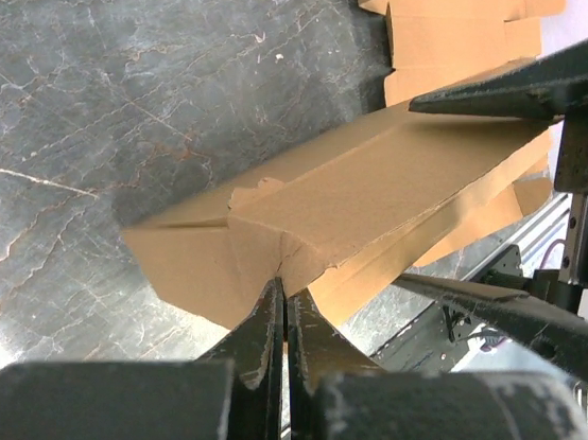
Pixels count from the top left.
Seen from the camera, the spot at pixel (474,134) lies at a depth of 0.201 m.
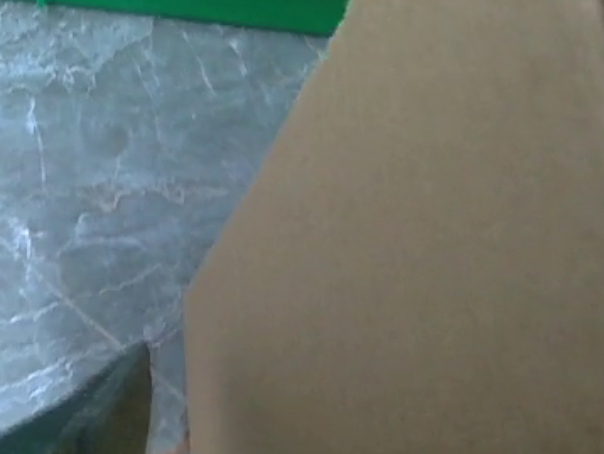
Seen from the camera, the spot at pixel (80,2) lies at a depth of 0.228 m.
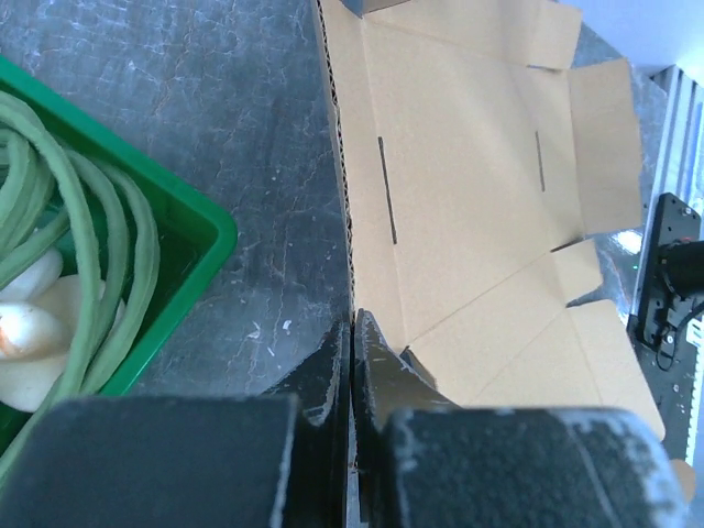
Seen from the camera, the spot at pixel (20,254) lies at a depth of 0.209 m.
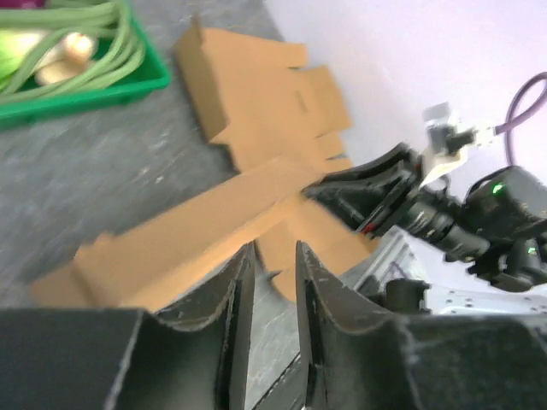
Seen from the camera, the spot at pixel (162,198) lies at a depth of 0.481 m.
